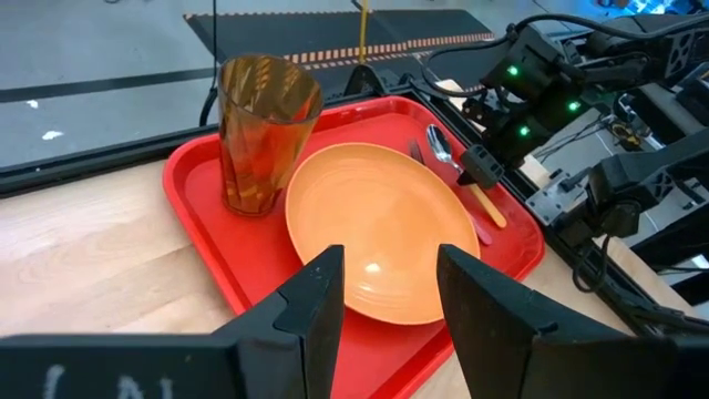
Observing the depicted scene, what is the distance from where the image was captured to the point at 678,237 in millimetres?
713

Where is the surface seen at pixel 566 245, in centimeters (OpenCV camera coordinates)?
(32.4, 6.6, 55.2)

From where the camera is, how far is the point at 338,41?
2288 mm

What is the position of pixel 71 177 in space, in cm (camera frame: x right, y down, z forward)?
(-28.5, -2.5, 35.3)

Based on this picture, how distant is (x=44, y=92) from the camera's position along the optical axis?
1.339 meters

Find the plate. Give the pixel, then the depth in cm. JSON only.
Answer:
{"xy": [381, 226], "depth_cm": 45.4}

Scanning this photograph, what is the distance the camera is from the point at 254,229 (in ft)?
1.289

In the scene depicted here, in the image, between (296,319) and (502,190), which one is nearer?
(296,319)

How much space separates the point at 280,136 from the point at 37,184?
24.6 centimetres

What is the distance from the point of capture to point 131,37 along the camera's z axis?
5.505ft

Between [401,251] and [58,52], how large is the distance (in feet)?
5.870

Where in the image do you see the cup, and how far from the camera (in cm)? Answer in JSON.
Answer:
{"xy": [260, 132], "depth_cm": 29.4}

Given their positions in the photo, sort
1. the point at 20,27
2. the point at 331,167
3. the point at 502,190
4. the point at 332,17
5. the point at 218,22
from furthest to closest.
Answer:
the point at 332,17 > the point at 218,22 > the point at 20,27 > the point at 502,190 > the point at 331,167

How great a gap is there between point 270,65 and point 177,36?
1829mm

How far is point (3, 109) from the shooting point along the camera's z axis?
4.080 feet

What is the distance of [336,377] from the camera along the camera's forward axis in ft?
1.087

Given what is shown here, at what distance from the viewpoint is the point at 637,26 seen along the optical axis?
0.362m

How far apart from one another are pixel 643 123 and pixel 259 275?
3.167ft

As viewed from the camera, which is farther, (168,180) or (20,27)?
(20,27)
